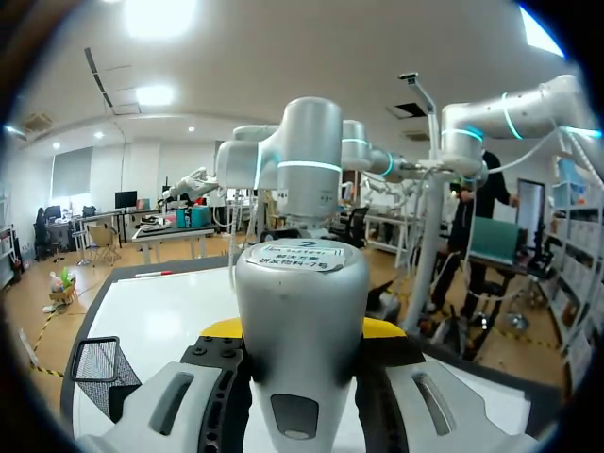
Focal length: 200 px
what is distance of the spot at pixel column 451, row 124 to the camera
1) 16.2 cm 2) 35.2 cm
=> 2
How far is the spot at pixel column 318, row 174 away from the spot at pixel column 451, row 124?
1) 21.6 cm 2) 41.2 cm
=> 2
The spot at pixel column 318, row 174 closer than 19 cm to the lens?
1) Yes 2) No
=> 2
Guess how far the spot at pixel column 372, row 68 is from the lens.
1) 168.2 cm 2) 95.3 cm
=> 1
